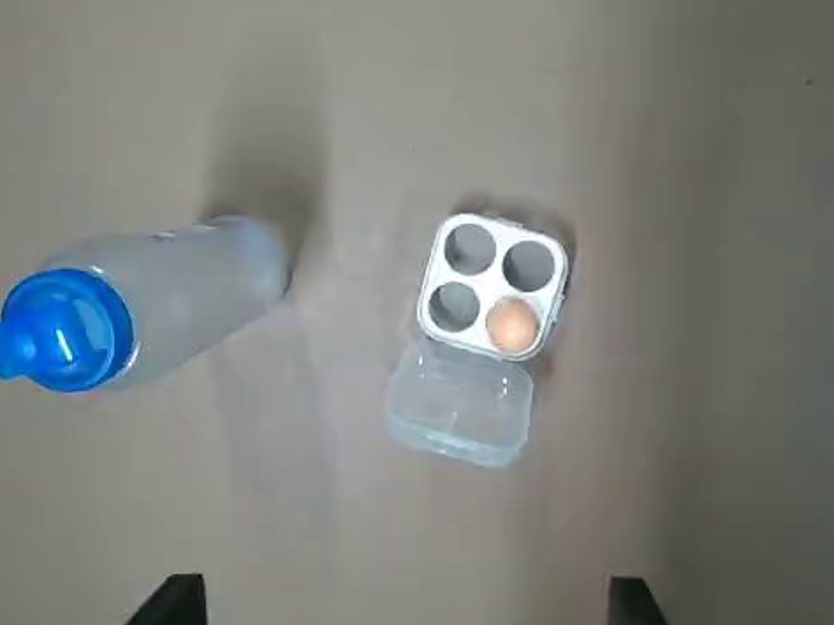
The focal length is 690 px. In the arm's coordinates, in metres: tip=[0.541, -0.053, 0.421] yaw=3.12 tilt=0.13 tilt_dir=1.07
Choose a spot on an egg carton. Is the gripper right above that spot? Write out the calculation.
Egg carton: pixel (486, 259)
Going straight down, the gripper lands at: (476, 308)
Error right in the image ≈ 0.008 m
Error up in the image ≈ 0.038 m
Image right, in the arm's axes = (cos(yaw), sin(yaw)) = (cos(3.12), sin(3.12)) = (-1.000, 0.022)
Image up, in the arm's axes = (-sin(yaw), cos(yaw)) = (-0.022, -1.000)
Move = error right × image right + error up × image up = 0.008 × (-1.000, 0.022) + 0.038 × (-0.022, -1.000) = (-0.009, -0.038) m
New position = tip + move = (0.541, -0.053) + (-0.009, -0.038) = (0.532, -0.091) m
Distance to move = √((-0.009)² + (-0.038)²) = 0.039 m
Lined up (within 0.02 m)? 0.039 ≥ 0.02, so no
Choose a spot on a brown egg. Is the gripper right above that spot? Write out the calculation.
Brown egg: pixel (512, 324)
Going straight down, the gripper lands at: (476, 308)
Error right in the image ≈ 0.029 m
Error up in the image ≈ -0.008 m
Image right, in the arm's axes = (cos(yaw), sin(yaw)) = (cos(3.12), sin(3.12)) = (-1.000, 0.022)
Image up, in the arm's axes = (-sin(yaw), cos(yaw)) = (-0.022, -1.000)
Move = error right × image right + error up × image up = 0.029 × (-1.000, 0.022) + (-0.008) × (-0.022, -1.000) = (-0.029, 0.009) m
New position = tip + move = (0.541, -0.053) + (-0.029, 0.009) = (0.512, -0.044) m
Distance to move = √((-0.029)² + 0.009²) = 0.030 m
Lined up (within 0.02 m)? 0.030 ≥ 0.02, so no
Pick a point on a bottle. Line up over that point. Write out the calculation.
Bottle: pixel (115, 310)
Going straight down, the gripper lands at: (476, 308)
Error right in the image ≈ -0.175 m
Error up in the image ≈ 0.032 m
Image right, in the arm's axes = (cos(yaw), sin(yaw)) = (cos(3.12), sin(3.12)) = (-1.000, 0.022)
Image up, in the arm's axes = (-sin(yaw), cos(yaw)) = (-0.022, -1.000)
Move = error right × image right + error up × image up = -0.175 × (-1.000, 0.022) + 0.032 × (-0.022, -1.000) = (0.174, -0.036) m
New position = tip + move = (0.541, -0.053) + (0.174, -0.036) = (0.715, -0.089) m
Distance to move = √(0.174² + (-0.036)²) = 0.178 m
Already lined up (within 0.02 m)? 0.178 ≥ 0.02, so no
